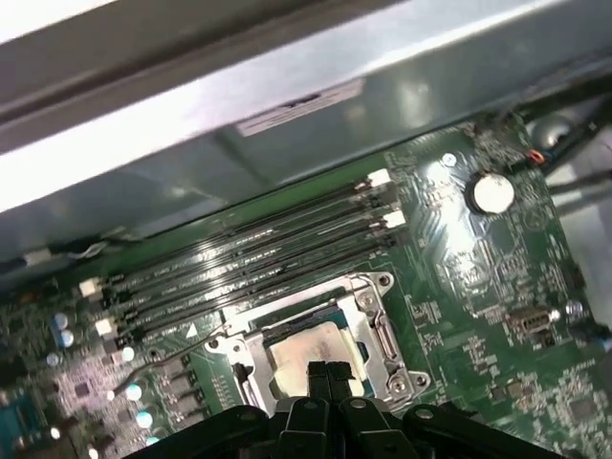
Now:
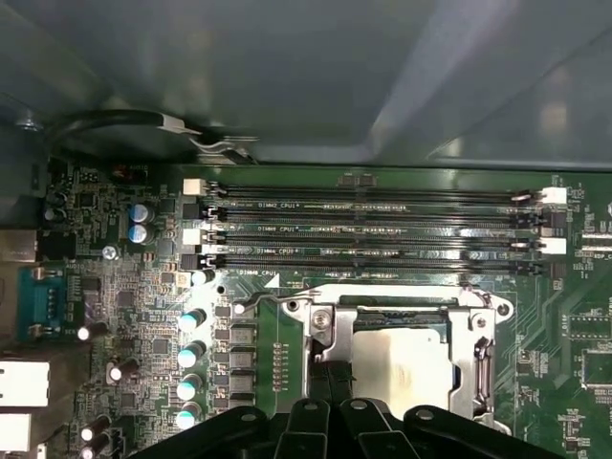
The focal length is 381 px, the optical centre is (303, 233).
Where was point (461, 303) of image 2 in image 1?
[347, 289]
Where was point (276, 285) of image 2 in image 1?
[195, 332]
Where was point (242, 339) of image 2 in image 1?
[182, 388]
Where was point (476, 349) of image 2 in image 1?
[371, 322]
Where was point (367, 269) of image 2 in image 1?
[261, 291]
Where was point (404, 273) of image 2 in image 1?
[292, 283]
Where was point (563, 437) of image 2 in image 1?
[473, 362]
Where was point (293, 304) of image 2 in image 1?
[213, 342]
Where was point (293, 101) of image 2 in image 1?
[107, 214]
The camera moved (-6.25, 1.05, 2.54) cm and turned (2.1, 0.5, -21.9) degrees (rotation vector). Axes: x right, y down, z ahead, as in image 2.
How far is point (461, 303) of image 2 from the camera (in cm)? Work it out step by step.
Same point in image 1: (347, 289)
Lens distortion: small
With the camera's turn undone = (347, 289) rotated by (-2.1, -0.5, 21.9) degrees = (317, 315)
Shift in x = 317 - 461 = -144 px
Pixels from centre = 317 - 303 = 14 px
Depth = (focal length · move right - pixels from centre · move ahead) / shift = (381 · (-6.25) - 14 · 2.54) / (-144) = (-2381.25 - 35.56) / (-144) = -2416.81 / (-144) = 16.8 cm
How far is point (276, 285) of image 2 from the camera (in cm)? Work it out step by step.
Same point in image 1: (195, 332)
Lens distortion: small
With the camera's turn undone = (195, 332) rotated by (-2.1, -0.5, 21.9) degrees = (158, 298)
Shift in x = 158 - 276 = -118 px
Pixels from centre = 158 - 303 = -145 px
Depth = (focal length · move right - pixels from centre · move ahead) / shift = (381 · (-6.25) - (-145) · 2.54) / (-118) = (-2381.25 - (-368.3)) / (-118) = -2012.95 / (-118) = 17.1 cm
